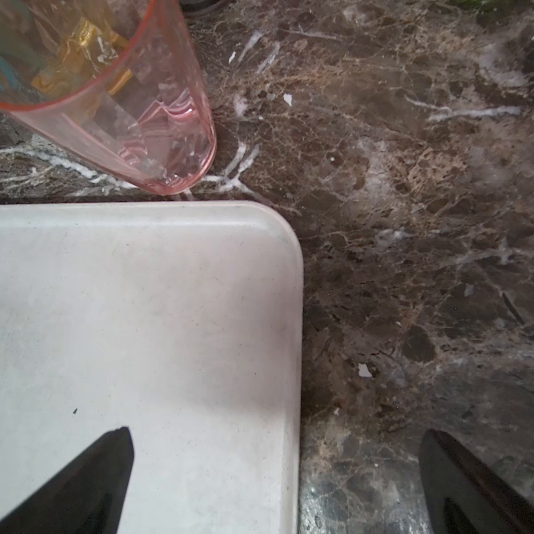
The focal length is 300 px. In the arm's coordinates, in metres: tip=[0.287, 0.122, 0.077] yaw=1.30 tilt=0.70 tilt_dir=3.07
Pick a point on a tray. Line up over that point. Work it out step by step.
Tray: pixel (67, 321)
Where the gripper would land: (292, 411)
Offset right in the image: about -0.138 m
Offset up in the image: about 0.041 m
Image right, in the arm's axes = (cos(yaw), sin(yaw)) = (cos(1.30), sin(1.30)) = (0.267, 0.964)
Image up, in the arm's axes = (-sin(yaw), cos(yaw)) = (-0.964, 0.267)
Move = offset right * image right + offset up * image up = -0.138 * (0.267, 0.964) + 0.041 * (-0.964, 0.267) = (-0.076, -0.122) m
Goal = tip + move = (0.287, 0.122) + (-0.076, -0.122) = (0.211, 0.000) m
Length of the move = sqrt((-0.076)^2 + (-0.122)^2) = 0.144 m
Lined up before the move (within 0.02 m)? 0.144 >= 0.02, so no
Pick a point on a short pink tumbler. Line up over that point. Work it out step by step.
Short pink tumbler: pixel (59, 45)
Where the gripper would land: (292, 411)
Offset right in the image: about -0.106 m
Offset up in the image: about 0.158 m
Image right, in the arm's axes = (cos(yaw), sin(yaw)) = (cos(1.30), sin(1.30)) = (0.267, 0.964)
Image up, in the arm's axes = (-sin(yaw), cos(yaw)) = (-0.964, 0.267)
Move = offset right * image right + offset up * image up = -0.106 * (0.267, 0.964) + 0.158 * (-0.964, 0.267) = (-0.181, -0.060) m
Goal = tip + move = (0.287, 0.122) + (-0.181, -0.060) = (0.106, 0.062) m
Length of the move = sqrt((-0.181)^2 + (-0.060)^2) = 0.191 m
Lined up before the move (within 0.02 m)? 0.191 >= 0.02, so no
